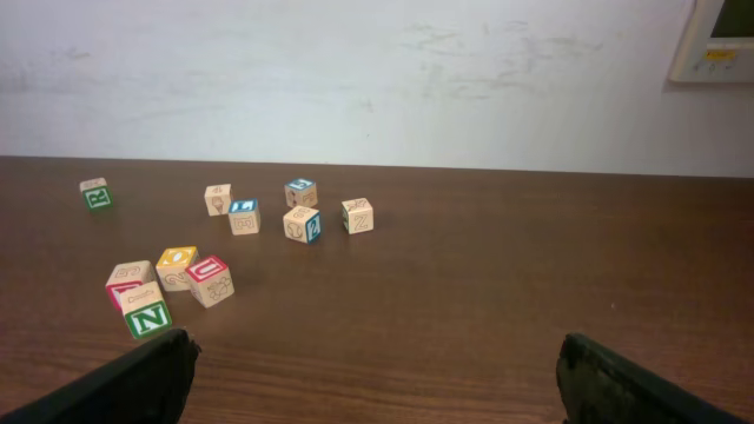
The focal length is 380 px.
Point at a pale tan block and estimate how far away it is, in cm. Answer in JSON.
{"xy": [218, 193], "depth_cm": 48.7}
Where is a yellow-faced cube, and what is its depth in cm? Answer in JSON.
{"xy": [357, 207], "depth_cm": 44.7}
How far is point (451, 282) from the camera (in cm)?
37.5
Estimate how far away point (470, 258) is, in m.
0.41
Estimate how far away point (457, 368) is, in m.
0.29
